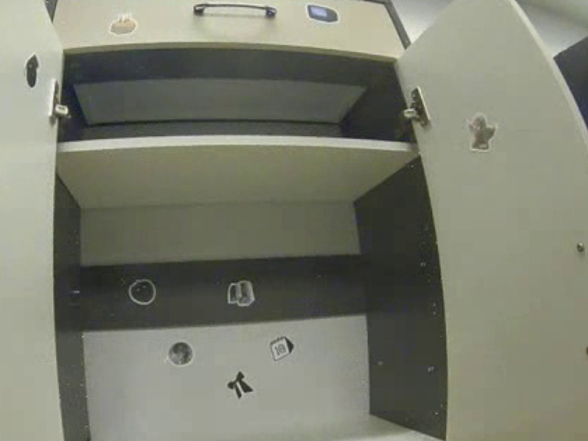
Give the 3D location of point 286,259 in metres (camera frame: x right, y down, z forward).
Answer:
(-0.011, 0.071, 0.734)

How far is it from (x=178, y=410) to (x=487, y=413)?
44.9 centimetres

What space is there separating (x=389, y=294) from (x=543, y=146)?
37.7 cm

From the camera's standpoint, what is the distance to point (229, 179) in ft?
2.081

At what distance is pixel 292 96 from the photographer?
27.66 inches

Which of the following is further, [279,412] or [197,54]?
[279,412]

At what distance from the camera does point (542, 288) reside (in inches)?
14.56

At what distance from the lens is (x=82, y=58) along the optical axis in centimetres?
50.5

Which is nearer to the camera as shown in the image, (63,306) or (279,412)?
(63,306)

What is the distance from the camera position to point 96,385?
575 millimetres

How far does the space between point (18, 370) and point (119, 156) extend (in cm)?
32.0

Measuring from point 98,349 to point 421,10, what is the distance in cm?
217.6

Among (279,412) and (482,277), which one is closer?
(482,277)

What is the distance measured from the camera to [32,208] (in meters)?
0.355

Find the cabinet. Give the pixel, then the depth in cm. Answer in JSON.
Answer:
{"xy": [228, 273], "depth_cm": 69.3}

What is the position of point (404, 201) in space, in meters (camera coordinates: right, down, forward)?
(0.160, -0.034, 0.635)

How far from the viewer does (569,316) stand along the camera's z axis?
0.333m

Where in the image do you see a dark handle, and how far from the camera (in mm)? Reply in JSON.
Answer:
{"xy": [235, 9], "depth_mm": 566}

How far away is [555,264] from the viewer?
1.168 feet
